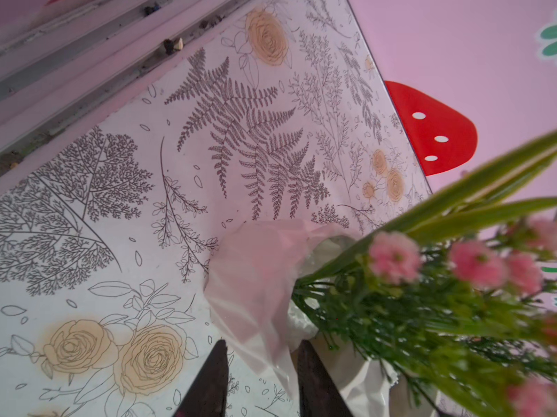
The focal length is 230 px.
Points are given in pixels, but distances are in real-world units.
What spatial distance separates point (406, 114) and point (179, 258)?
338 mm

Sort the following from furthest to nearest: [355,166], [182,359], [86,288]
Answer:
1. [355,166]
2. [182,359]
3. [86,288]

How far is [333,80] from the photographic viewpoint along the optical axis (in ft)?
0.823

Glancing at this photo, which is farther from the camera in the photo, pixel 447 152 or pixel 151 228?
pixel 447 152

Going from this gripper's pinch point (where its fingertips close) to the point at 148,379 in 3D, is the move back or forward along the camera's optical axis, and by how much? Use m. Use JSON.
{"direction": "forward", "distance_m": 0.042}

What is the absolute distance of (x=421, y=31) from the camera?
0.866 ft

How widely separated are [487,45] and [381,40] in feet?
0.336

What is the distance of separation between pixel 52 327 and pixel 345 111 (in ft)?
0.937

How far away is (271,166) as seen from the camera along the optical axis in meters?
0.197

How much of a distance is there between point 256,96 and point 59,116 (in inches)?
5.07

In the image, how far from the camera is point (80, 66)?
134 millimetres

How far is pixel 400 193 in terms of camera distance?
0.319m

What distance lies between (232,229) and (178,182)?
50 mm

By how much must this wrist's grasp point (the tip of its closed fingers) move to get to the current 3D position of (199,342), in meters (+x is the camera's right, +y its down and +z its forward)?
(-0.049, 0.033, 0.061)

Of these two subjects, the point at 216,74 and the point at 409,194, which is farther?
the point at 409,194

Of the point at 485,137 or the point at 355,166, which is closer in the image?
the point at 355,166

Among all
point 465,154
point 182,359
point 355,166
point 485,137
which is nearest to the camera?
point 182,359

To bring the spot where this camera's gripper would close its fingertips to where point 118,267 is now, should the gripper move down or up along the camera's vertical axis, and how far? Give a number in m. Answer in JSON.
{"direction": "up", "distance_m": 0.021}

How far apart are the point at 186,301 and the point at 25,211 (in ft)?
0.314

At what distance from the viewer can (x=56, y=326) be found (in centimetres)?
11.3

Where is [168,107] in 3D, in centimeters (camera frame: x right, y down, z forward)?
(-7.3, -6.2, 15.2)

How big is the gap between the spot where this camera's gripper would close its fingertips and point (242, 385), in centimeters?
10.8

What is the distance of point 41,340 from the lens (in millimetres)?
110

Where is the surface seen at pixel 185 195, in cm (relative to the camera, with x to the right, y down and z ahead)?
(-6.4, -0.8, 15.5)

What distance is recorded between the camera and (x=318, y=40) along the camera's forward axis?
0.240 meters

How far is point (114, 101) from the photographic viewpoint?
0.443 ft

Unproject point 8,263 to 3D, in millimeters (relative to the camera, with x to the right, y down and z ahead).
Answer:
(-131, 25, 105)
